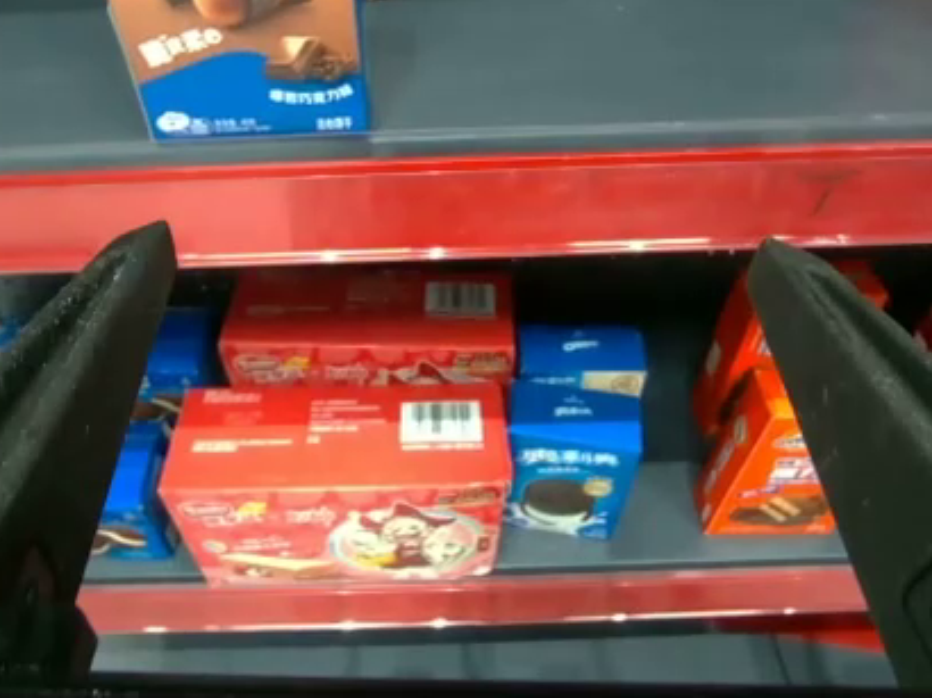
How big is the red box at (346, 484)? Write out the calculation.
Physical size ≈ 25.6 cm
Endpoints: (160, 488), (510, 481)
Size in the image = √((510 − 160)² + (488 − 481)²) = 350 px
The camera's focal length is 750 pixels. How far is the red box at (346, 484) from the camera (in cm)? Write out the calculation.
Distance from the camera = focal length × physical size ÷ size in the image = 750 × 25.6 ÷ 350 = 54.9 cm
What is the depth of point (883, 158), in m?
0.288
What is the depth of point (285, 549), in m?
0.584
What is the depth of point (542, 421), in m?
0.576
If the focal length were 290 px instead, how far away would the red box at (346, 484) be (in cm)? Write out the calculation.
Distance from the camera = focal length × physical size ÷ size in the image = 290 × 25.6 ÷ 350 = 21.2 cm
